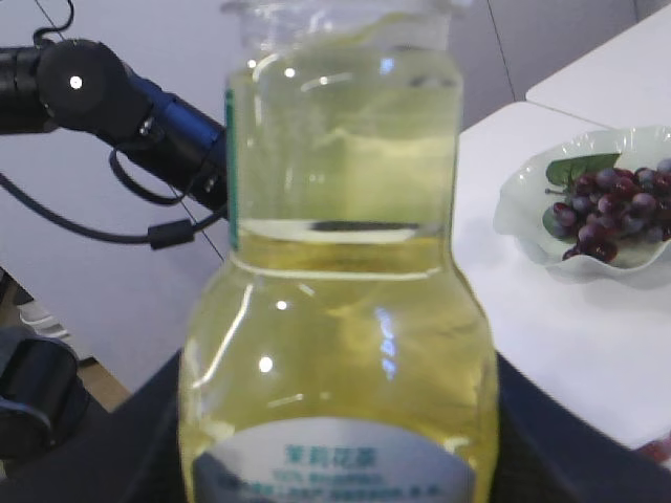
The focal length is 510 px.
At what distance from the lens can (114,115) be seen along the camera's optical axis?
1.289ft

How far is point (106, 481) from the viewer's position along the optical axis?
0.063 meters

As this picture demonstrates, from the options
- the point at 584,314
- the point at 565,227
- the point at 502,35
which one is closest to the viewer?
the point at 584,314

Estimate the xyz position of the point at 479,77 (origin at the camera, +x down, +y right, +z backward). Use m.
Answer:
(-0.388, 0.354, -1.290)

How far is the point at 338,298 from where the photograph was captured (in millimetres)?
81

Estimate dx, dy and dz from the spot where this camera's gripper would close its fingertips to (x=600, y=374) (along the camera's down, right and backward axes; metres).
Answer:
(0.093, 0.219, -0.309)

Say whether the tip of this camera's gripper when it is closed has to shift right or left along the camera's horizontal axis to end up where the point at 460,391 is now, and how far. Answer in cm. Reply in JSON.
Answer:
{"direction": "right", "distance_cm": 2.1}

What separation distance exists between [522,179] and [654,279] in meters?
0.177

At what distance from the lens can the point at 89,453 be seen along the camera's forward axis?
70 mm

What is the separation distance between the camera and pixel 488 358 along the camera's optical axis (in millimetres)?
97

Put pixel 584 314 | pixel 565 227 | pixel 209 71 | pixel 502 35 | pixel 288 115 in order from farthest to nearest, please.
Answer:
pixel 502 35 → pixel 209 71 → pixel 565 227 → pixel 584 314 → pixel 288 115

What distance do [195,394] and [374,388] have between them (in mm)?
30

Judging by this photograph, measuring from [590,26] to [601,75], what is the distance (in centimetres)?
66.2

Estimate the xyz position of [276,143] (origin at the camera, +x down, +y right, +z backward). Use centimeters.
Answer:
(-1.4, -0.9, -7.8)

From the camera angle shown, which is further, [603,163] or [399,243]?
[603,163]

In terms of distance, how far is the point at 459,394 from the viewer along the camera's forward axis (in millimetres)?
84

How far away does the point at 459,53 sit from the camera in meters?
1.248

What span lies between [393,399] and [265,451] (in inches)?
0.80

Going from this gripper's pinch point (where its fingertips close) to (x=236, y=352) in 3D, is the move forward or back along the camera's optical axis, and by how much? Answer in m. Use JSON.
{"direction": "back", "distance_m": 0.038}

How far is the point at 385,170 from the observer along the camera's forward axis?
79 millimetres

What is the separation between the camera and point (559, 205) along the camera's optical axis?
56.2 centimetres

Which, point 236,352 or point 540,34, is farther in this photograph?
point 540,34

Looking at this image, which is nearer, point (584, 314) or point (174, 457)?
point (174, 457)

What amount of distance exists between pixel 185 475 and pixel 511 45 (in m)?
1.385

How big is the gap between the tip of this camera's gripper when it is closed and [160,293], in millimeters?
1285

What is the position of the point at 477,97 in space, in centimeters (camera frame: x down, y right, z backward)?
(-34.1, 35.5, -131.1)
